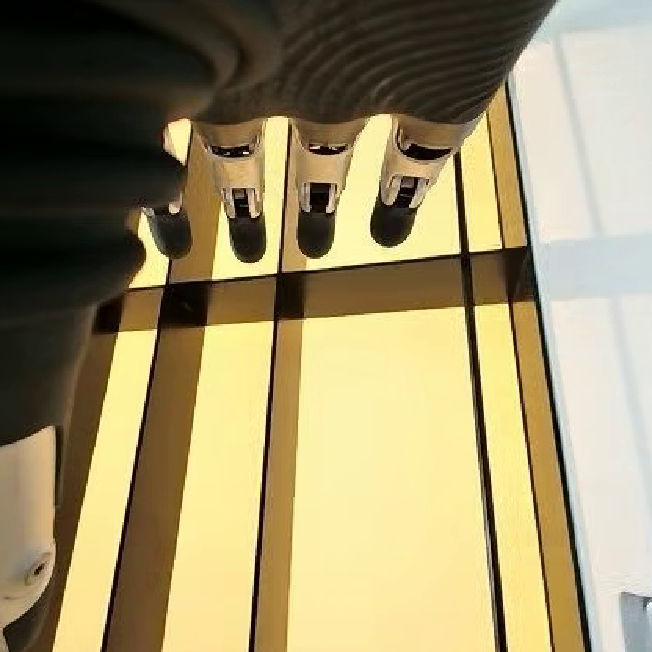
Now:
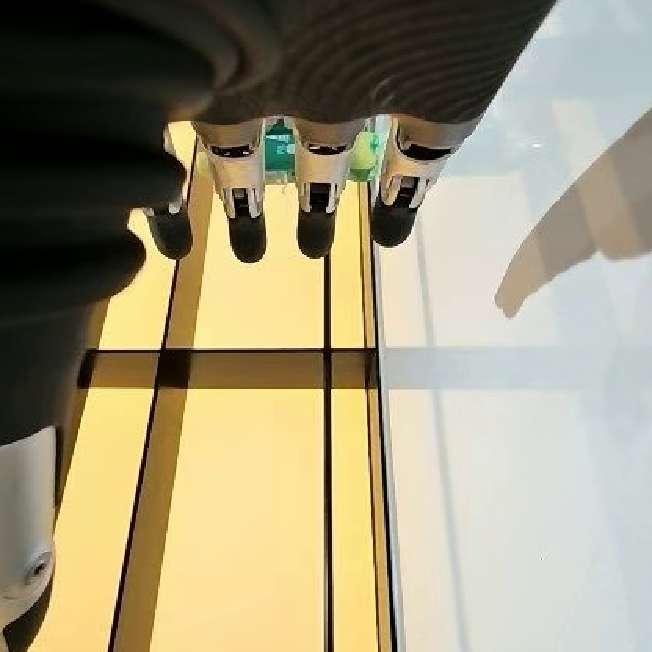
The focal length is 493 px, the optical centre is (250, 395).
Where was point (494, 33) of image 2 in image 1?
on the gripper
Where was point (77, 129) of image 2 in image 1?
on the gripper
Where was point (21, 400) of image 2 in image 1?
on the gripper
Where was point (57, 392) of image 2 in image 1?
on the gripper
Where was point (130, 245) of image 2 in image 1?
on the gripper
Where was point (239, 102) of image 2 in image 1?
on the gripper
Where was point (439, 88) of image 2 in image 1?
on the gripper
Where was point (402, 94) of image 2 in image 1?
on the gripper
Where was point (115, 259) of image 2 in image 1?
on the gripper
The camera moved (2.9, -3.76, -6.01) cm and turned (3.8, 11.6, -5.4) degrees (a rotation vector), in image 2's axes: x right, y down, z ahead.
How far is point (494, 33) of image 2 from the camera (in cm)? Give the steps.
Match in image 1: it moves with the camera, so can't triangulate
Depth by eye ≈ 7.5 cm
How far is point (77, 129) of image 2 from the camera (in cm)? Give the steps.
Match in image 1: it moves with the camera, so can't triangulate
Depth by eye ≈ 5.5 cm
